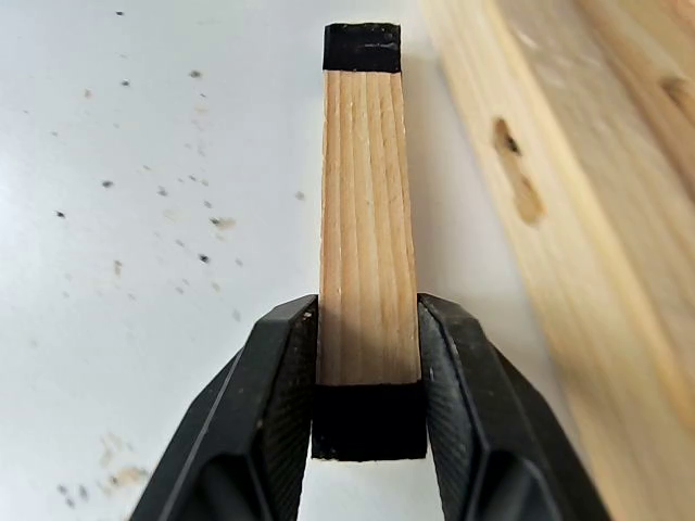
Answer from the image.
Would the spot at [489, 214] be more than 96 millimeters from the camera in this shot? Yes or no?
yes
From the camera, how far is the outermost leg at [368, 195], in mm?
103 millimeters
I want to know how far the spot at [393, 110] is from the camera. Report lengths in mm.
113 millimeters
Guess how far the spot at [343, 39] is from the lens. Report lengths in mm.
121 millimeters
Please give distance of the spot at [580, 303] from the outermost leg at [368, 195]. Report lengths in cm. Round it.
7 centimeters
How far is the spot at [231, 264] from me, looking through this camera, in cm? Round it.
11 centimeters
